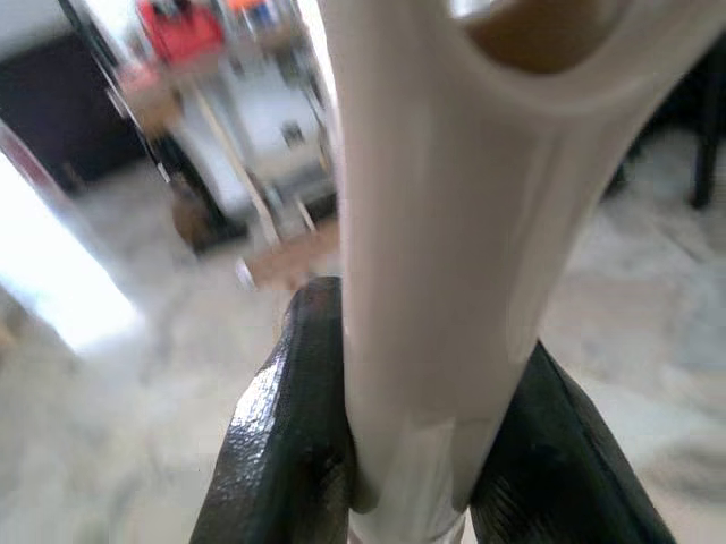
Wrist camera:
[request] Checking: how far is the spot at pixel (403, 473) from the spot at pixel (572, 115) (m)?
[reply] 0.050 m.
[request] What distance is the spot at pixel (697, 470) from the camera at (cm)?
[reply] 78.3 cm.
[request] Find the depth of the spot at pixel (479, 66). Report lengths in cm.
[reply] 4.4 cm.
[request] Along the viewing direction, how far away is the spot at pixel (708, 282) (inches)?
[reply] 39.4 in.
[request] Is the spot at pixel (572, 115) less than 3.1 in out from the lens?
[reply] Yes.
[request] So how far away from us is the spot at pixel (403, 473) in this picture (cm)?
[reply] 6.5 cm.
